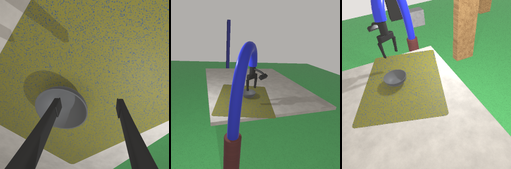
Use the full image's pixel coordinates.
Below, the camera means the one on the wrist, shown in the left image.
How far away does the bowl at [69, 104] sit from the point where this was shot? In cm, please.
Close to 31.3 cm.
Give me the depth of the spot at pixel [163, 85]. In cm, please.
About 25.3 cm from the camera.
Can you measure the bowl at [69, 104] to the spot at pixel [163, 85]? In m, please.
About 0.241 m apart.
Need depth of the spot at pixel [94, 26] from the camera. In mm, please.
About 212 mm.
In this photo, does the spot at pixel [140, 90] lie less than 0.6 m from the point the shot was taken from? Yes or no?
yes
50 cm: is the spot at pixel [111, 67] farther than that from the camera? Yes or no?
no
